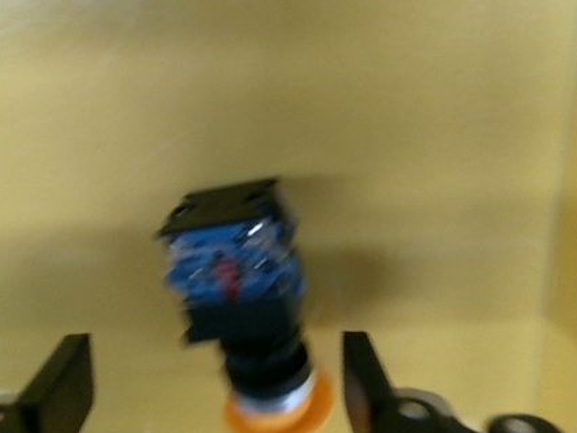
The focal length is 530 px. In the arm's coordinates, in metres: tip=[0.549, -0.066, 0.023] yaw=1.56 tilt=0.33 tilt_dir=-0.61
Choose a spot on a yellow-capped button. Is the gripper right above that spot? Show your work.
Yellow-capped button: pixel (236, 298)
Spot straight below the gripper: (217, 348)
Offset right in the image ≈ 0.007 m
Offset up in the image ≈ 0.022 m
Image right, in the arm's axes = (cos(yaw), sin(yaw)) = (cos(1.56), sin(1.56)) = (0.011, 1.000)
Image up, in the arm's axes = (-sin(yaw), cos(yaw)) = (-1.000, 0.011)
Move = offset right · image right + offset up · image up = 0.007 · (0.011, 1.000) + 0.022 · (-1.000, 0.011) = (-0.022, 0.007) m
Goal = tip + move = (0.549, -0.066) + (-0.022, 0.007) = (0.527, -0.059) m
Length of the move = √((-0.022)² + 0.007²) = 0.023 m
Lined up (within 0.02 m)? 0.023 ≥ 0.02, so no
